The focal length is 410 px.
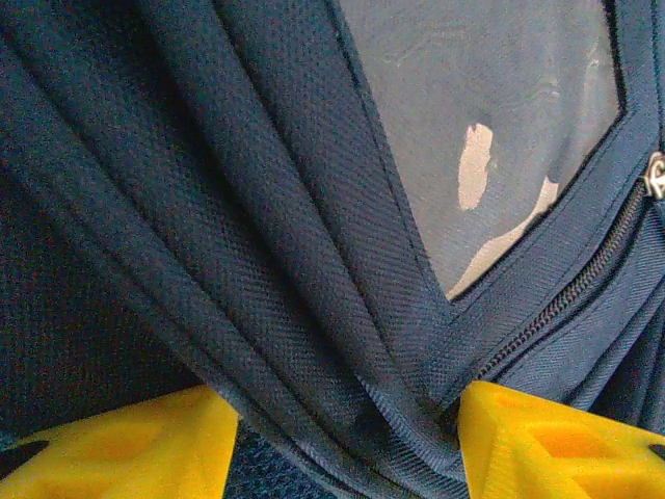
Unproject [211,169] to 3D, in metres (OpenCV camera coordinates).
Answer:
(-0.019, -0.013, 0.067)

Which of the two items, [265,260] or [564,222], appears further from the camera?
[564,222]

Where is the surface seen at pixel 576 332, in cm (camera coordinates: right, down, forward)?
(7.9, 2.7, 13.0)

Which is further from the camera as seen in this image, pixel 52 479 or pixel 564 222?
pixel 564 222

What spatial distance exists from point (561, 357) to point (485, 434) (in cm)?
7.3

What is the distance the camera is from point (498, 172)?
117mm

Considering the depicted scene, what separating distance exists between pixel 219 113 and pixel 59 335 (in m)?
0.047

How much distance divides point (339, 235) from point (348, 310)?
14mm

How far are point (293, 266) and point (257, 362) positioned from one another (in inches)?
0.74

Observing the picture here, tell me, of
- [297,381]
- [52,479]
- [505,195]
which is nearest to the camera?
[52,479]

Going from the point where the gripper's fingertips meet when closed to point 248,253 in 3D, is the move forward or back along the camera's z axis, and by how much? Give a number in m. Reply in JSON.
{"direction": "back", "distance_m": 0.022}

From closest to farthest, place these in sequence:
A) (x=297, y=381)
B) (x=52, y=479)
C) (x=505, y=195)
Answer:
(x=52, y=479) → (x=297, y=381) → (x=505, y=195)

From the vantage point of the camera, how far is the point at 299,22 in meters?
0.066

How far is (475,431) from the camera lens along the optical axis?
3.08 inches

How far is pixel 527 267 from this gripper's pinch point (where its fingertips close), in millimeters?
70

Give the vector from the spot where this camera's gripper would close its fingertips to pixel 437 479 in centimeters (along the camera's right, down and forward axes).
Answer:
(2.4, 2.1, 0.5)

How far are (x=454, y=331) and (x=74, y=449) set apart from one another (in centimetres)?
8.4

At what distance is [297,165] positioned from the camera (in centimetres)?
7.0

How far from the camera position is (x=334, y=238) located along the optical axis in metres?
0.076

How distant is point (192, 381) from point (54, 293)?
0.030 metres

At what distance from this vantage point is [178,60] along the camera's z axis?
0.060m

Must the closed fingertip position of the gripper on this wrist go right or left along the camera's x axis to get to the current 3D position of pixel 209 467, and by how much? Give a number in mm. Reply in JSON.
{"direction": "left", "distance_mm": 24}

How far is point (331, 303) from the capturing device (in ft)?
0.250

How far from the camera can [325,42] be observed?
0.069m

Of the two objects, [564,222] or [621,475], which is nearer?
[621,475]

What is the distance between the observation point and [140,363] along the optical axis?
76mm

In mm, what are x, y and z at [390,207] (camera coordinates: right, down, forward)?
(12, -9, 85)
